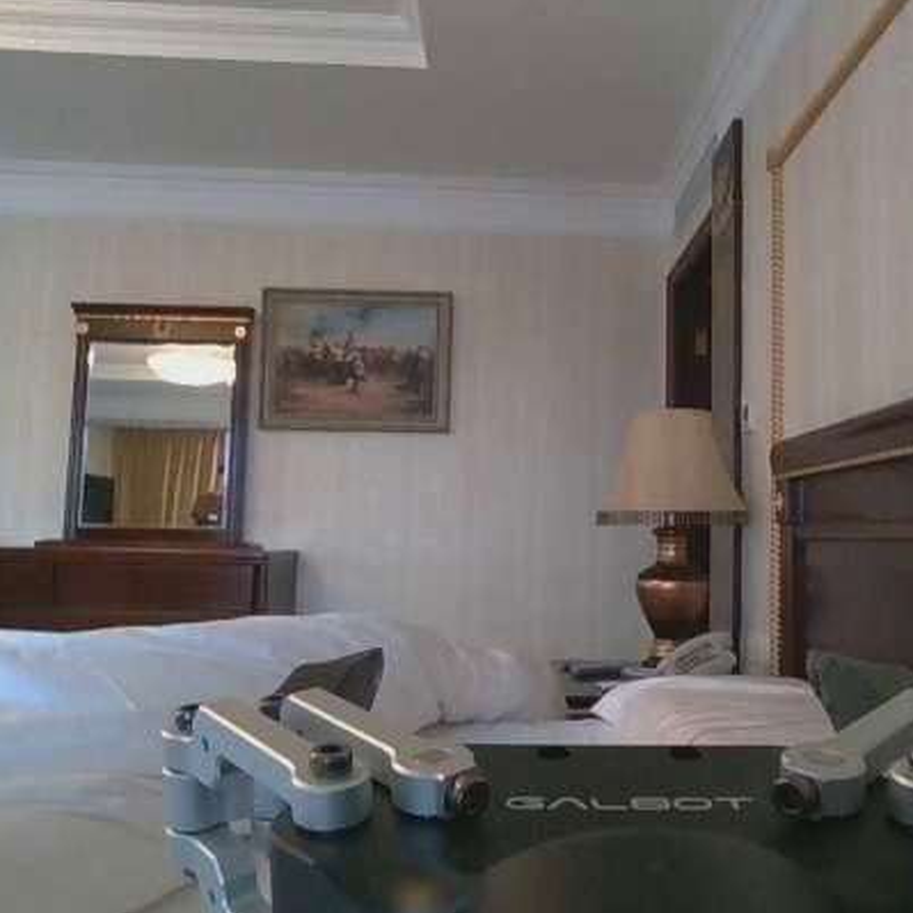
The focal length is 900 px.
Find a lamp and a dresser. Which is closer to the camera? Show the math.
Lamp: pixel (673, 483), depth ≈ 230.6 cm
Dresser: pixel (49, 586), depth ≈ 305.3 cm
Comparison: 230.6 < 305.3
Closer to the camera: lamp
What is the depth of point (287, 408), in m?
3.565
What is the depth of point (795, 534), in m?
1.896
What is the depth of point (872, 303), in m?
1.651
